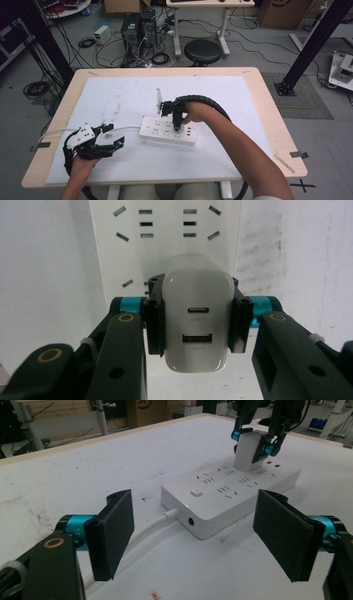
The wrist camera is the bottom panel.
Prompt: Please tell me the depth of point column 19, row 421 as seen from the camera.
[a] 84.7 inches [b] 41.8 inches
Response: [a] 84.7 inches

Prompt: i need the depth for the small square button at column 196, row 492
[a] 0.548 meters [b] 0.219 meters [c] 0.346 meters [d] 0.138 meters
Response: [b] 0.219 meters

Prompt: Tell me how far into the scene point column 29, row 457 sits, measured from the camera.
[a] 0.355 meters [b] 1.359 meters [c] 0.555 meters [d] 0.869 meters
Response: [a] 0.355 meters

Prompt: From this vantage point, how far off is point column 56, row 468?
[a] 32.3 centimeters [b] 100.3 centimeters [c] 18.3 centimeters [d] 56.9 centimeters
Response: [a] 32.3 centimeters

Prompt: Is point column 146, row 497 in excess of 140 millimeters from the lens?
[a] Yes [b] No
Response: [a] Yes

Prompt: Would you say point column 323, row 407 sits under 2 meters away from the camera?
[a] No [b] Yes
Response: [a] No

